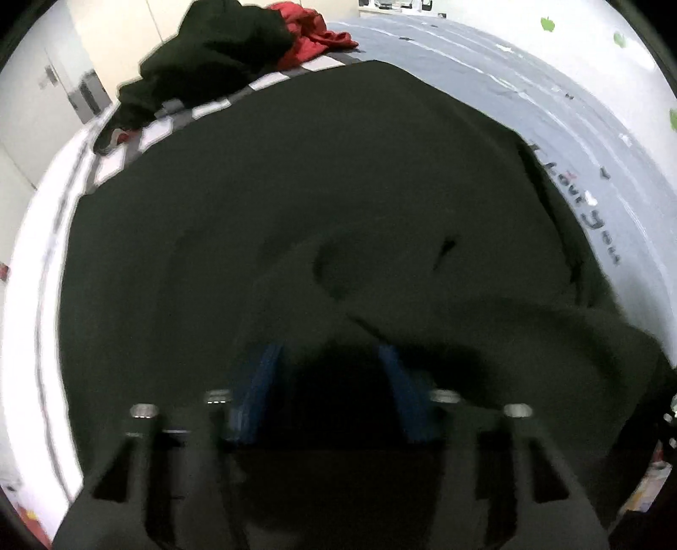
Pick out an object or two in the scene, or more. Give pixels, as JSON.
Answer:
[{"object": "red garment", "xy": [313, 38]}, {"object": "large black garment", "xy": [295, 190]}]

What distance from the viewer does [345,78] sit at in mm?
257

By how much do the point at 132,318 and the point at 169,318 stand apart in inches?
1.65

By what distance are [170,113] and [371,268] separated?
0.44 m

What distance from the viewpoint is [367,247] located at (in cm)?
16.6

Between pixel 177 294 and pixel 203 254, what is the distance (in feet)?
0.12

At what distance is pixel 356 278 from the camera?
158mm

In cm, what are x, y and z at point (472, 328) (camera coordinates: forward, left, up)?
(14.0, -8.1, -2.9)

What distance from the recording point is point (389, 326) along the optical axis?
0.466ft

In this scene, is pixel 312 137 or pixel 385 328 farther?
pixel 312 137

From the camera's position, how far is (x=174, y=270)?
0.571 feet

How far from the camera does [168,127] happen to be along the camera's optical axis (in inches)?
11.63

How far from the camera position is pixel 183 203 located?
19.6 cm

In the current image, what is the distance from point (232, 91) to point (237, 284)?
34.5cm

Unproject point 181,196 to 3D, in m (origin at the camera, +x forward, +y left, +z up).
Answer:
(0.200, 0.142, 0.075)

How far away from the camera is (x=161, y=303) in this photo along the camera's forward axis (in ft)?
0.54
